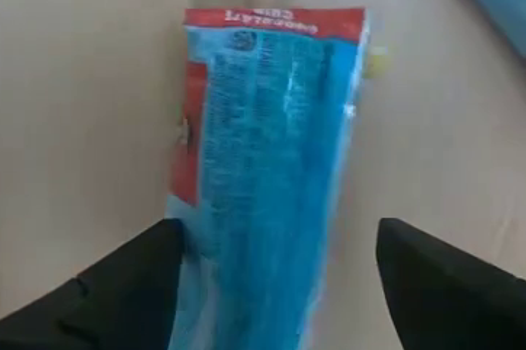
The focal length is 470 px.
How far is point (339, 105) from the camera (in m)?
0.094
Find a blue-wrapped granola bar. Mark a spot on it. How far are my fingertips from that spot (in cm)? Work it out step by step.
Where the fingertips would meet: at (280, 236), depth: about 10.9 cm
Blue-wrapped granola bar: at (263, 140), depth: about 9.6 cm
Forward = object depth - fingertip depth = 9.6 - 10.9 = -1.3 cm
Right of the fingertips: about -0.5 cm
Down from the fingertips: about -2.2 cm
Total distance = sqrt(forward^2 + right^2 + down^2) = sqrt((-1.3)^2 + (-0.5)^2 + (-2.2)^2) = 2.6 cm
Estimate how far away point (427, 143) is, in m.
0.122
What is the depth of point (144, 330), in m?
0.079
